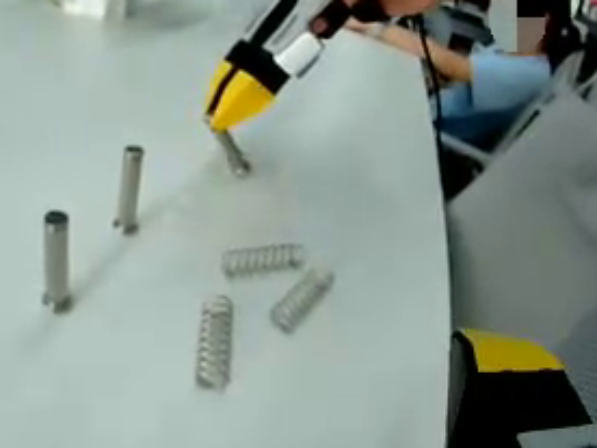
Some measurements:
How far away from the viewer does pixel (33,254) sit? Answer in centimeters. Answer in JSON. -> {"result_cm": 23.3}
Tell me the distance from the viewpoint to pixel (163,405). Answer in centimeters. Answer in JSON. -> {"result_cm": 19.3}
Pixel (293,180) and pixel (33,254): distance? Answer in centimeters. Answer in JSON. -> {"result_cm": 22.3}
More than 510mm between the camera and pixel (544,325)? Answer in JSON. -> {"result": false}
